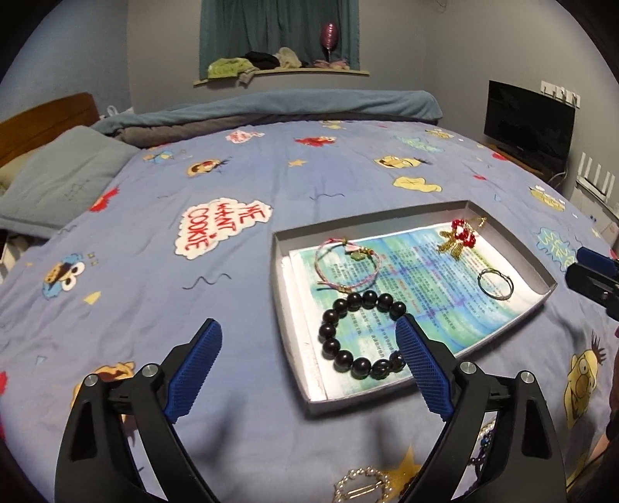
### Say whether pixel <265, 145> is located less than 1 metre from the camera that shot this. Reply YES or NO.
YES

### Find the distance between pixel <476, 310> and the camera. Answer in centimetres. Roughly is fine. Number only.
19

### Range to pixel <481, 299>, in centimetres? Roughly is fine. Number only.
20

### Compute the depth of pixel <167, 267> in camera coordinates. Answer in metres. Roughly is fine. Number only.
0.27

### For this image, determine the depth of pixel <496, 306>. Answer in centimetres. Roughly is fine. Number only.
19

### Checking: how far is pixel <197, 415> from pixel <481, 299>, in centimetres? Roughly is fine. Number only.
29

